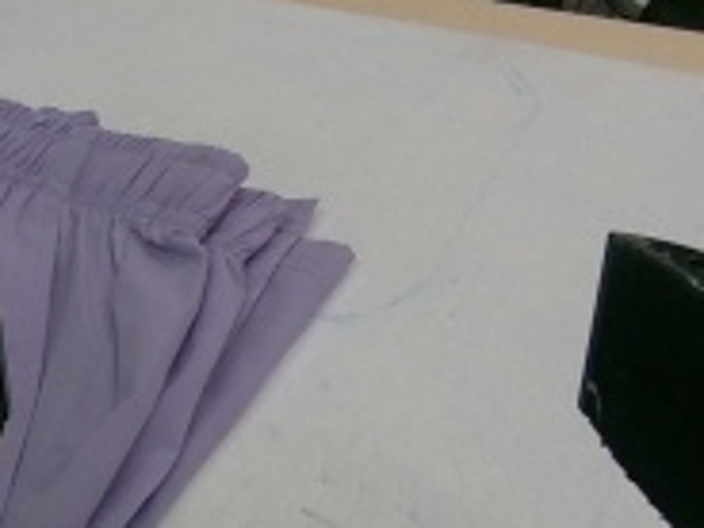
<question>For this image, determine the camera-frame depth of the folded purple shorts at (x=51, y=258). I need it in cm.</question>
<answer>25.6 cm</answer>
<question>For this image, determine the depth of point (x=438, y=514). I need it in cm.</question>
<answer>21.2 cm</answer>
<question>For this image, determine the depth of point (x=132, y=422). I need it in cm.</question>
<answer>21.0 cm</answer>
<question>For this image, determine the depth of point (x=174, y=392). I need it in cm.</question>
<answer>22.2 cm</answer>
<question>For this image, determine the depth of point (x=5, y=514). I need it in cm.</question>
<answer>19.7 cm</answer>
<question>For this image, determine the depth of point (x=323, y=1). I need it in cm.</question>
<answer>47.1 cm</answer>
